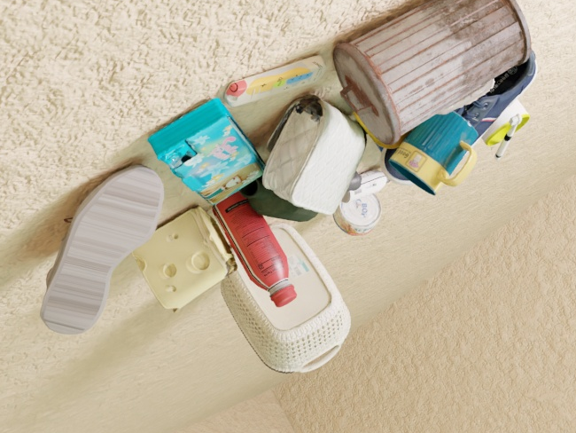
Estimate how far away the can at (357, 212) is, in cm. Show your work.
Edge pixels: (333, 215), (380, 215)
Real span across the line of sight ≈ 8.8 cm
Span in the image = 380 − 333 = 47 px
Focal length ≈ 810 px
Depth = focal length × real span ÷ span in the image = 810 × 8.8 ÷ 47 = 151.7 cm
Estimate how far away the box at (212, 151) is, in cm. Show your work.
Edge pixels: (182, 116), (234, 193)
Real span across the line of sight ≈ 11.3 cm
Span in the image = √((234 − 182)² + (193 − 116)²) = 93 px
Depth = focal length × real span ÷ span in the image = 810 × 11.3 ÷ 93 = 98.4 cm
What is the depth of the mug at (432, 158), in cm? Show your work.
Edge pixels: (467, 121), (412, 182)
Real span across the line of sight ≈ 11.5 cm
Span in the image = √((467 − 412)² + (182 − 121)²) = 82 px
Depth = focal length × real span ÷ span in the image = 810 × 11.5 ÷ 82 = 113.6 cm
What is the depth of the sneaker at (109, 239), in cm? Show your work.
Edge pixels: (150, 168), (48, 327)
Real span across the line of sight ≈ 22.5 cm
Span in the image = √((150 − 48)² + (327 − 168)²) = 189 px
Depth = focal length × real span ÷ span in the image = 810 × 22.5 ÷ 189 = 96.4 cm
